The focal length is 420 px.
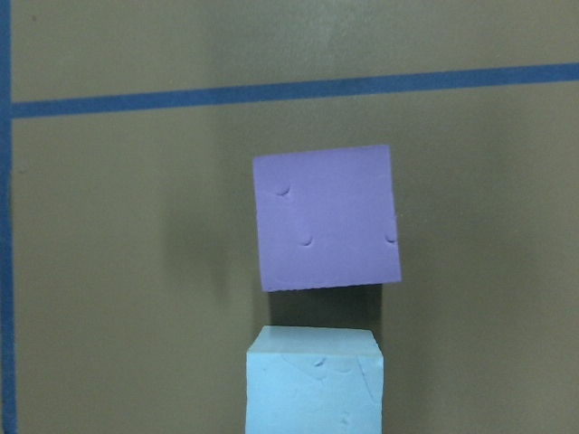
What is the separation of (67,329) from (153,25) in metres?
0.191

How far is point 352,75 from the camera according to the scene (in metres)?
0.247

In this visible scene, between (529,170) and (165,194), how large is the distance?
0.692ft

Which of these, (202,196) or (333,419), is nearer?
(333,419)

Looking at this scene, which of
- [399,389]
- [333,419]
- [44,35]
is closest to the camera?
[333,419]

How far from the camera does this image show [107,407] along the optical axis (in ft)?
0.805

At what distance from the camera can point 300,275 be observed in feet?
0.618

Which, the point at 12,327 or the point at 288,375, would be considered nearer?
the point at 288,375

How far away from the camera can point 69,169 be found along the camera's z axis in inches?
10.01

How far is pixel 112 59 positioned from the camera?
256 millimetres

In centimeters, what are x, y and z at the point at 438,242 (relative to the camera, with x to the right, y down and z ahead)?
(8.5, 1.6, 23.9)

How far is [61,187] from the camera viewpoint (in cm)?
25.4

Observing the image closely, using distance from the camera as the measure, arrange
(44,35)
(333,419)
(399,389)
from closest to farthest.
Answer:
1. (333,419)
2. (399,389)
3. (44,35)

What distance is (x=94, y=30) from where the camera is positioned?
0.258m

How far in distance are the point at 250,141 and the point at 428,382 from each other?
0.172 metres

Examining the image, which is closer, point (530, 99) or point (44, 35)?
point (530, 99)

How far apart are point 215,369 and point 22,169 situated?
0.560 feet

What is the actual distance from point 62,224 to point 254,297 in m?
0.125

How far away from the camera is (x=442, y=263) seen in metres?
0.238

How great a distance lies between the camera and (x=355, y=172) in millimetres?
187

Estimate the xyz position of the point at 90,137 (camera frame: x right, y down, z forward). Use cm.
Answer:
(-12.2, -4.7, 25.4)

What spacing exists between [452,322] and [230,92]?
7.32 inches

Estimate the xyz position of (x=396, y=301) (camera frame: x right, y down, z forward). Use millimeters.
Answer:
(61, 49, 238)
